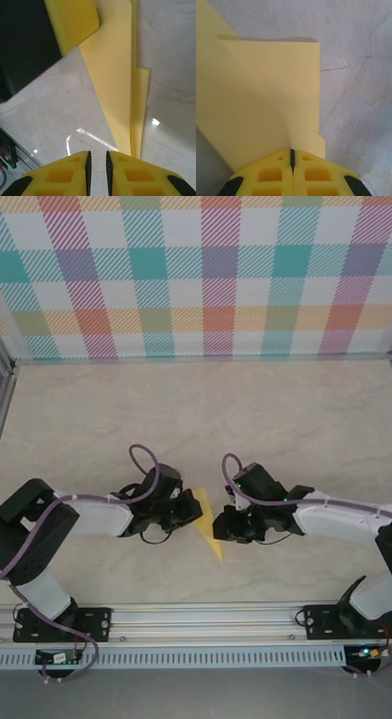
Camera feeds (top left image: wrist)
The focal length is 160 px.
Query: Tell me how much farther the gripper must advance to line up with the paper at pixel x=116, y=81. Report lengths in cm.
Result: Approximately 4.3 centimeters.
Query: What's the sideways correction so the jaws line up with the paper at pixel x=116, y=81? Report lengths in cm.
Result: 1.3 centimeters to the right, roughly.
